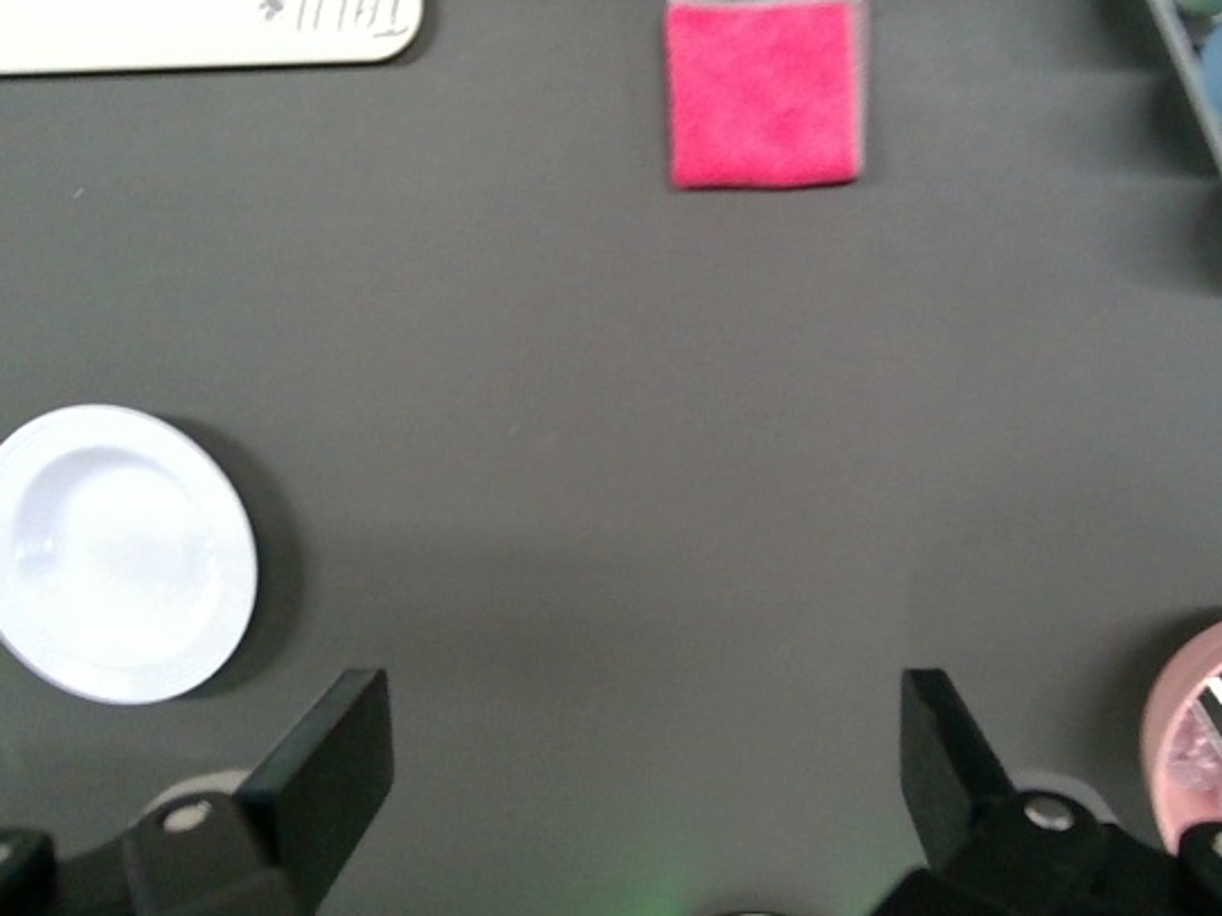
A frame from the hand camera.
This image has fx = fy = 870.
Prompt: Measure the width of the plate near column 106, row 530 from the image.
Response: 222 millimetres

